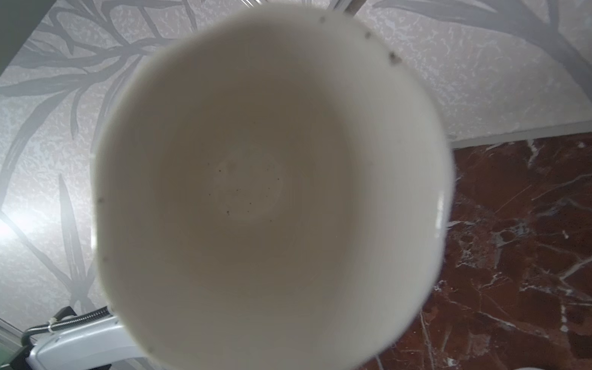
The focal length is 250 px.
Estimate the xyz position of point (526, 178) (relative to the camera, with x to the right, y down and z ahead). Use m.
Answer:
(0.354, -0.007, 0.449)

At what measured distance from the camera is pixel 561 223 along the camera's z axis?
369 millimetres

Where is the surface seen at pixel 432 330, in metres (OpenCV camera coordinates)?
(0.199, 0.203, 0.397)

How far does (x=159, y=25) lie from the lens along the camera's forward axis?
0.633m

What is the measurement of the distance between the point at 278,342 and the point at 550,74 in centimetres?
55.9

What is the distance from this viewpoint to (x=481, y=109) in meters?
0.559

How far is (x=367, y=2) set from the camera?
518mm

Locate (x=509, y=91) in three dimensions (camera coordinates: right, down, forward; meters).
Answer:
(0.357, -0.147, 0.496)

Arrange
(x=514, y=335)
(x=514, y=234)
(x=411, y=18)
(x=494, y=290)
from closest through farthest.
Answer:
(x=514, y=335) < (x=494, y=290) < (x=514, y=234) < (x=411, y=18)

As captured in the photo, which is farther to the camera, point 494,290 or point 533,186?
point 533,186

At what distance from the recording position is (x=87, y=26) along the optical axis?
0.587 metres

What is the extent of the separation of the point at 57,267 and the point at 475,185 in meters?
0.968

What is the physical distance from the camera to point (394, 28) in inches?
20.86

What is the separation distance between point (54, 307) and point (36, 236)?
7.18 inches

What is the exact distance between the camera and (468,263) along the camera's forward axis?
1.394 feet

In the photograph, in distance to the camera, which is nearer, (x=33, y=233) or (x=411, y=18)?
(x=411, y=18)

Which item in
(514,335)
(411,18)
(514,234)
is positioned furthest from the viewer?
(411,18)

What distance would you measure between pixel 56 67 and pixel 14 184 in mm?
292

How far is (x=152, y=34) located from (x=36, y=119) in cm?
34.7

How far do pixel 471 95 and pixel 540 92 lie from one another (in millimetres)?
97

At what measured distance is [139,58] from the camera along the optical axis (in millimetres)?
622

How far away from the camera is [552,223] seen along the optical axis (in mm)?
376

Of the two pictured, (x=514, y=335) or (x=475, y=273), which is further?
(x=475, y=273)
